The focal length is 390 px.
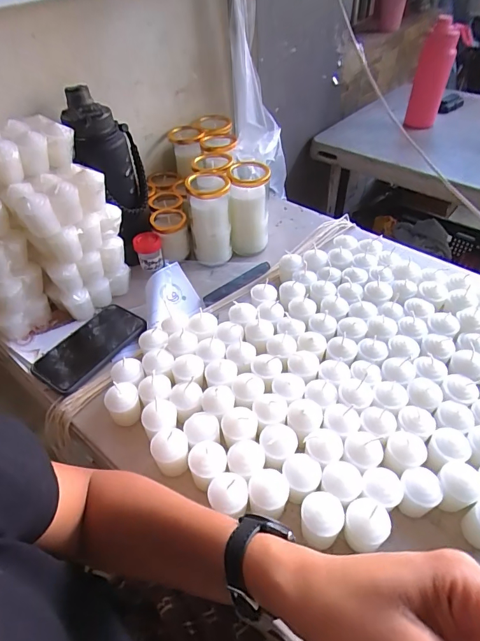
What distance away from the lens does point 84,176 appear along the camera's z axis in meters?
0.507

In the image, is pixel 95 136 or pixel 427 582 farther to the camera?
pixel 95 136

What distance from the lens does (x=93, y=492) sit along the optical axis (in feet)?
1.084

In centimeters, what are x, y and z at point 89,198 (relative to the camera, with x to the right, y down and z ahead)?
(-19.8, -16.0, 51.9)

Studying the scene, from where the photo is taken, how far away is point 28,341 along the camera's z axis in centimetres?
58.3

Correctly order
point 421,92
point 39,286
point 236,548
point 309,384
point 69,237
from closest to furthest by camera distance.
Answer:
point 236,548
point 309,384
point 69,237
point 39,286
point 421,92

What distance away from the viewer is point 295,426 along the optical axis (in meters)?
0.434

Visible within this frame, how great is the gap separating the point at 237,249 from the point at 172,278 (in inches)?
6.24

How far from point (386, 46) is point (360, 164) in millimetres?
837

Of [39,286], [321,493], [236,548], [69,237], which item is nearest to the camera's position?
[236,548]

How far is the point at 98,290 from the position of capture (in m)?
0.602

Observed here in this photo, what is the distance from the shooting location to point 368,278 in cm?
60.3

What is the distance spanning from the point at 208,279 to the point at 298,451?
343 millimetres

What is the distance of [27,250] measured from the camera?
0.559 meters

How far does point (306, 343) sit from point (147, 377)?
0.206m

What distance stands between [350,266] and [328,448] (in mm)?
321

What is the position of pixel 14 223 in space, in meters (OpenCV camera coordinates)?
(-0.298, -0.128, 0.523)

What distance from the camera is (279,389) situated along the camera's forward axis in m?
0.463

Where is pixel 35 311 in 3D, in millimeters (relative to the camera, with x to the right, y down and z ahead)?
(-306, -14, 592)

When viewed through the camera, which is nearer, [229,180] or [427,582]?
[427,582]

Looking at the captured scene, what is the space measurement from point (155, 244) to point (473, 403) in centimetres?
49.7

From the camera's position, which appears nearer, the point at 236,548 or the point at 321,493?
the point at 236,548

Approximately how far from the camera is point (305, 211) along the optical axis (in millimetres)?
822
